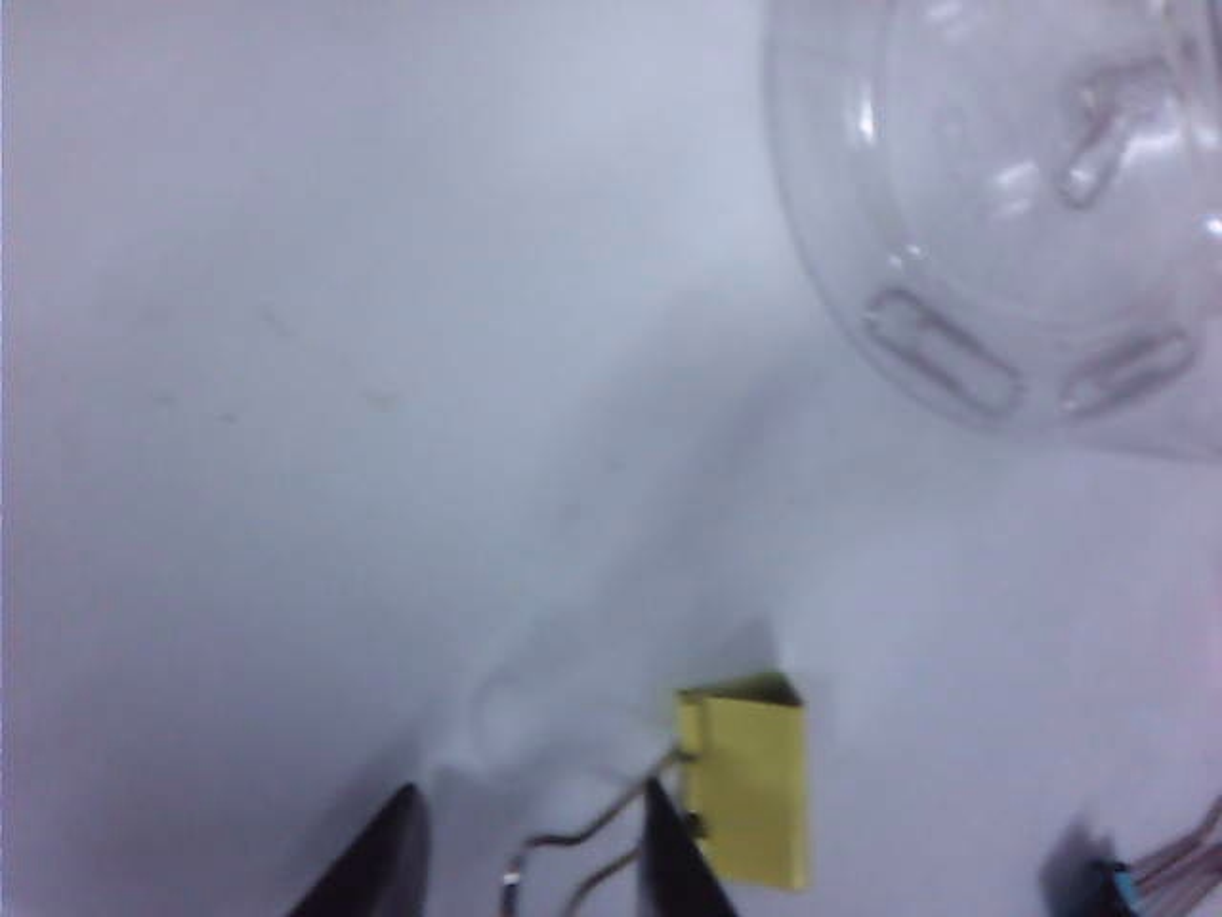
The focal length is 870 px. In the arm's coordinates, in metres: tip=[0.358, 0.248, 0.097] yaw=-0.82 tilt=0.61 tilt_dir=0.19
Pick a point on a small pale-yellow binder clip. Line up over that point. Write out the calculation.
Small pale-yellow binder clip: at (739, 726)
Spot straight below the gripper: (512, 747)
Gap right in the picture ~ 0.027 m
Gap up in the picture ~ 0.003 m
Picture right, in the arm's axes = (cos(yaw), sin(yaw)) = (cos(-0.82), sin(-0.82)) = (0.682, -0.731)
Picture up, in the arm's axes = (-sin(yaw), cos(yaw)) = (0.731, 0.682)
Move = gap right * picture right + gap up * picture up = 0.027 * (0.682, -0.731) + 0.003 * (0.731, 0.682) = (0.021, -0.018) m
New position = tip + move = (0.358, 0.248) + (0.021, -0.018) = (0.379, 0.230) m
Distance to move = sqrt(0.021**2 + (-0.018)**2) = 0.028 m
Lined up already (within 0.02 m)? 0.028 >= 0.02, so no
